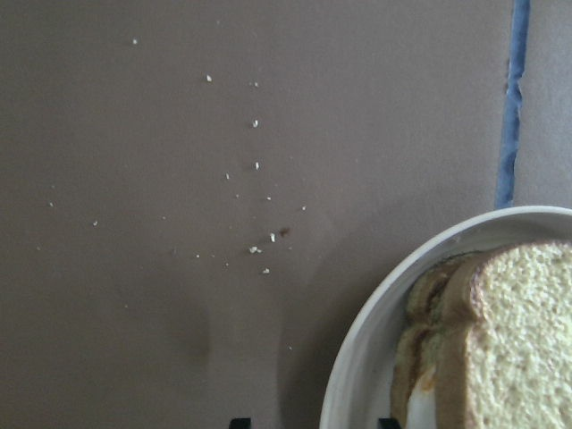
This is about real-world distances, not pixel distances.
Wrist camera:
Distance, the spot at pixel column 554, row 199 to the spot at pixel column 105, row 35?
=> ~230 mm
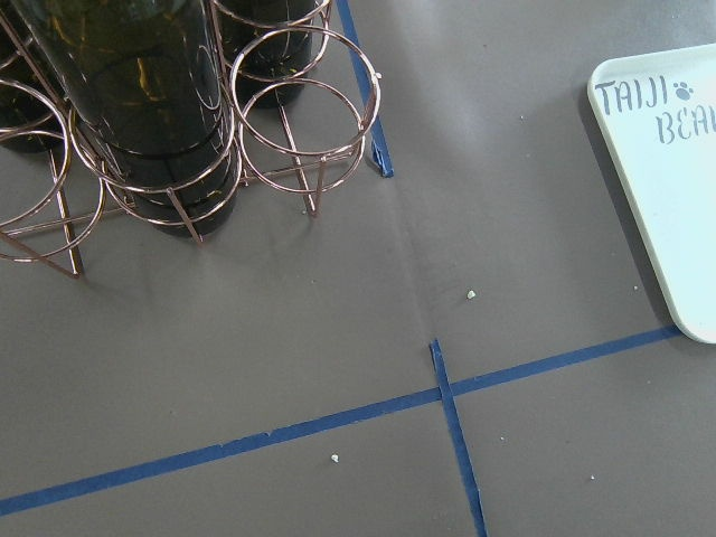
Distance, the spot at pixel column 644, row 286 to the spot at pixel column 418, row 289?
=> ~199 mm
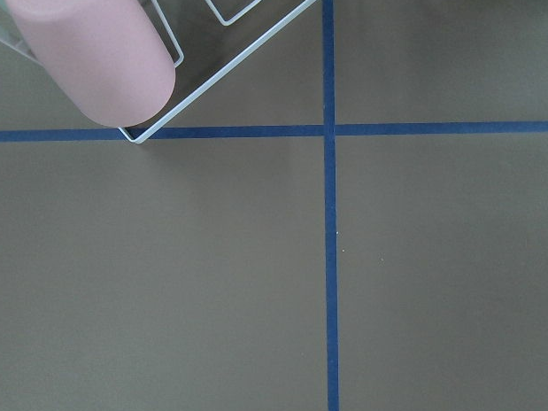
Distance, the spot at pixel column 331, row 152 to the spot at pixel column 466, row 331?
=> ~199 mm
